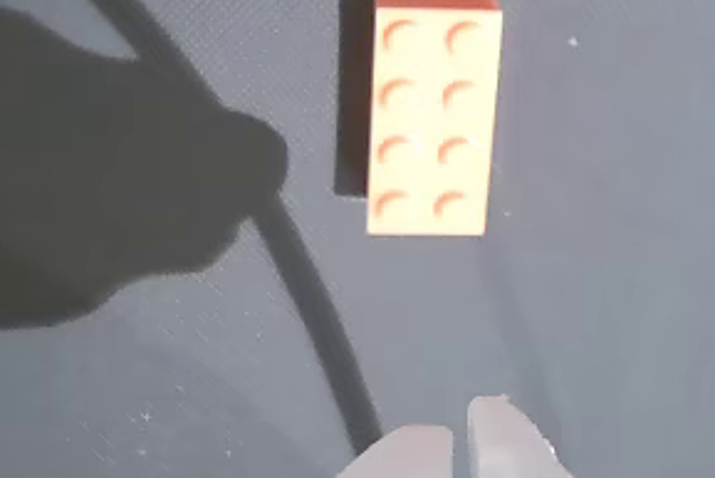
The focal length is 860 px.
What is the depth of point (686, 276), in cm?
12.7
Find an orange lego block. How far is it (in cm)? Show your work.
Pixel: (436, 38)
Opposite edges: (371, 111), (492, 116)
Size in the image = sqrt((492 - 371)^2 + (116 - 111)^2) = 121 px
Actual size ≈ 1.6 cm
Distance = focal length * actual size / size in the image = 860 * 1.6 / 121 = 11.4 cm
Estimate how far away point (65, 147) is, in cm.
11.8
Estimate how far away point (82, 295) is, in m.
0.125
